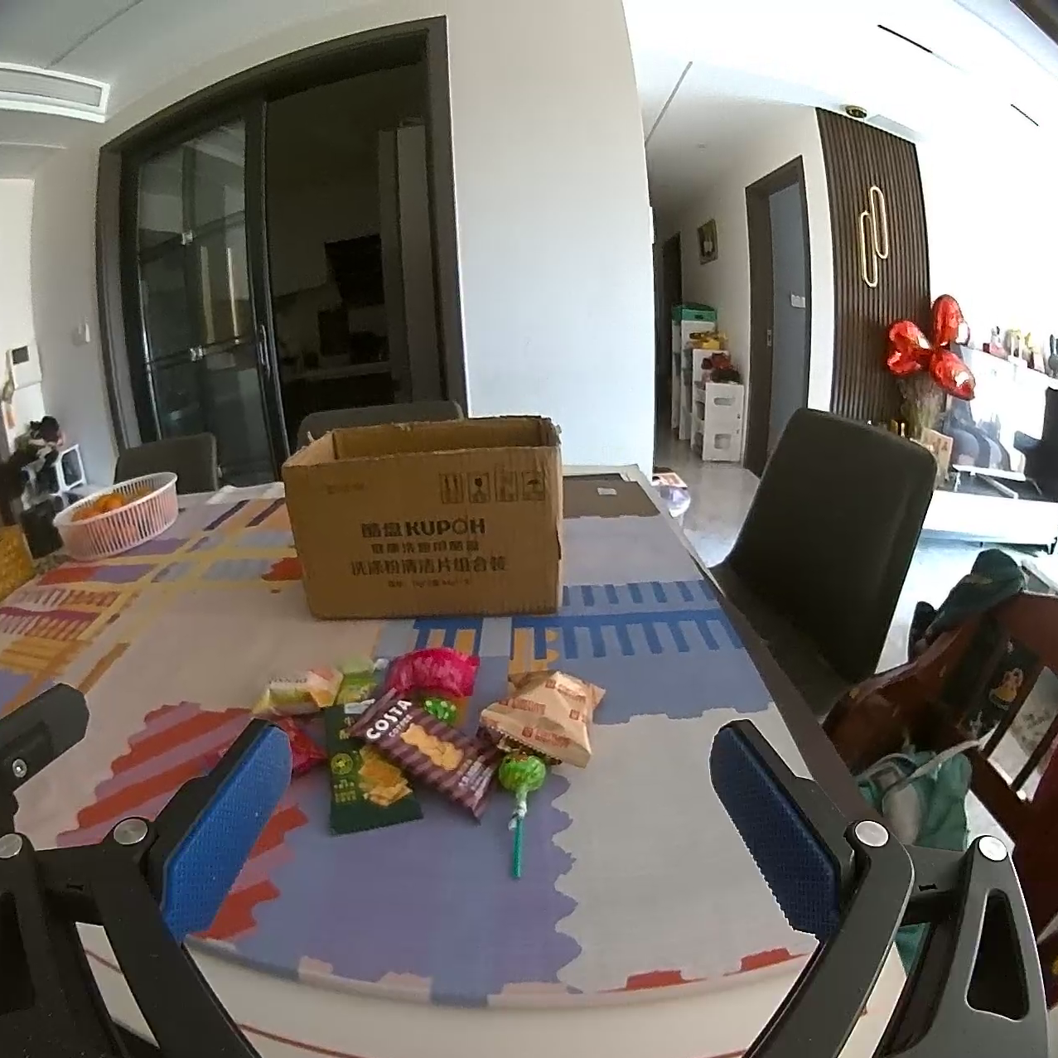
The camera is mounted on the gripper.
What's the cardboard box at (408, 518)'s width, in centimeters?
~22.8 centimeters
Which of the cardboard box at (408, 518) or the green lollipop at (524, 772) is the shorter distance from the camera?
the green lollipop
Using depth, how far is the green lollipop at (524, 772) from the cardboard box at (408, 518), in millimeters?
~224 millimeters
